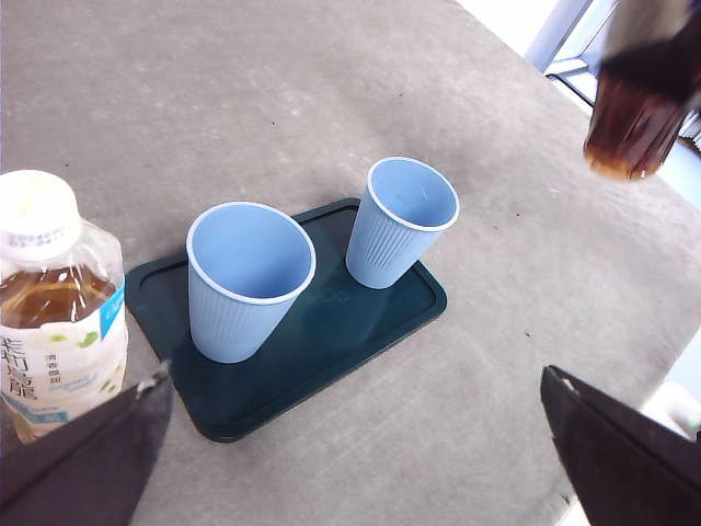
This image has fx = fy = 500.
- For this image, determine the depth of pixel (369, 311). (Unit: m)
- roughly 0.469 meters
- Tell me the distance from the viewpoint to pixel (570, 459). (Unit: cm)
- roughly 10.7 centimeters
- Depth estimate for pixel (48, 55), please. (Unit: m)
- roughly 0.528 meters
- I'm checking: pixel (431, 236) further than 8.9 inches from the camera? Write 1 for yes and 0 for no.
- 1
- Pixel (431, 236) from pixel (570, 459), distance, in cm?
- roughly 31.4 centimeters
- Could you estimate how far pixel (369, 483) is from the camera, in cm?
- roughly 37.5 centimeters
